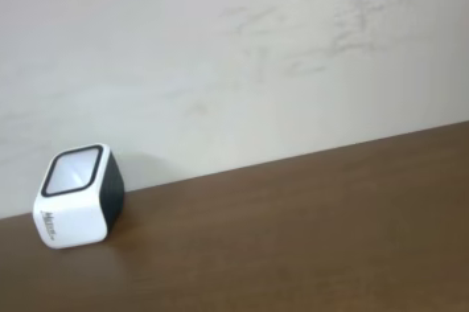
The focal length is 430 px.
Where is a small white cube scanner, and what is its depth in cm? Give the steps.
Pixel: (78, 205)
Edge pixels: (35, 206), (123, 187)
Size in the image = √((123 − 35)² + (206 − 187)²) = 90 px
Real size ≈ 11.5 cm
Depth = focal length × real size / size in the image = 430 × 11.5 / 90 = 54.9 cm
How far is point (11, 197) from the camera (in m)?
0.663
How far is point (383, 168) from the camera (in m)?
0.525
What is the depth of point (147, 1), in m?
0.526
